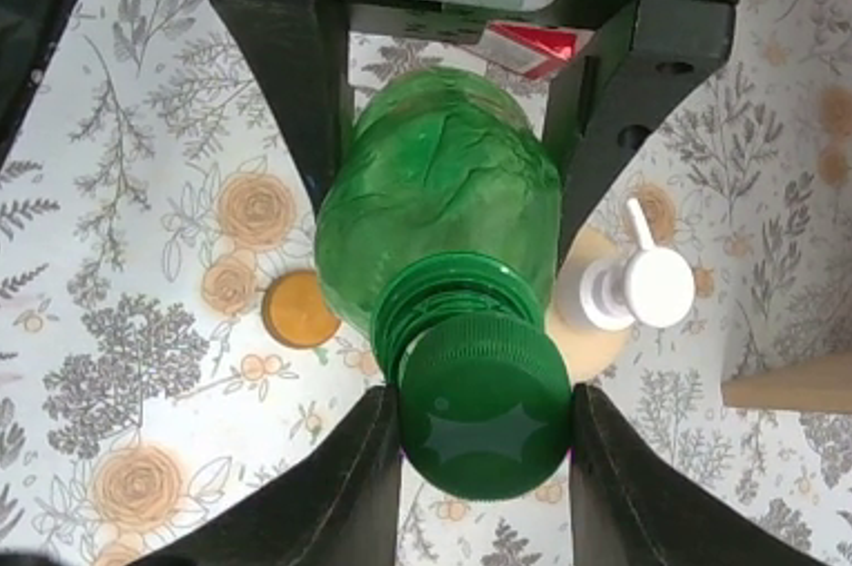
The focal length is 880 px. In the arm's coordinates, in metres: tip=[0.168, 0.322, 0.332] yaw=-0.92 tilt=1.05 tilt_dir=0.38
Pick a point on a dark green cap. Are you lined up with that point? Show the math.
Dark green cap: at (482, 386)
Going straight down, the gripper lands at: (487, 407)
Offset right in the picture ≈ -0.006 m
Offset up in the picture ≈ 0.003 m
Picture right, in the arm's axes = (cos(yaw), sin(yaw)) = (cos(-0.92), sin(-0.92)) = (0.606, -0.796)
Picture up, in the arm's axes = (-sin(yaw), cos(yaw)) = (0.796, 0.606)
Move = offset right × picture right + offset up × picture up = -0.006 × (0.606, -0.796) + 0.003 × (0.796, 0.606) = (-0.001, 0.007) m
Goal = tip + move = (0.168, 0.322) + (-0.001, 0.007) = (0.167, 0.329) m
Distance to move = √((-0.001)² + 0.007²) = 0.007 m
Lined up (within 0.02 m)? 0.007 < 0.02, so yes
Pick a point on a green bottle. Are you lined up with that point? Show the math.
Green bottle: at (438, 223)
Going straight down, the gripper lands at: (487, 407)
Offset right in the picture ≈ 0.001 m
Offset up in the picture ≈ 0.037 m
Picture right, in the arm's axes = (cos(yaw), sin(yaw)) = (cos(-0.92), sin(-0.92)) = (0.606, -0.796)
Picture up, in the arm's axes = (-sin(yaw), cos(yaw)) = (0.796, 0.606)
Move = offset right × picture right + offset up × picture up = 0.001 × (0.606, -0.796) + 0.037 × (0.796, 0.606) = (0.030, 0.022) m
Goal = tip + move = (0.168, 0.322) + (0.030, 0.022) = (0.198, 0.344) m
Distance to move = √(0.030² + 0.022²) = 0.037 m
Lined up (within 0.02 m)? 0.037 ≥ 0.02, so no
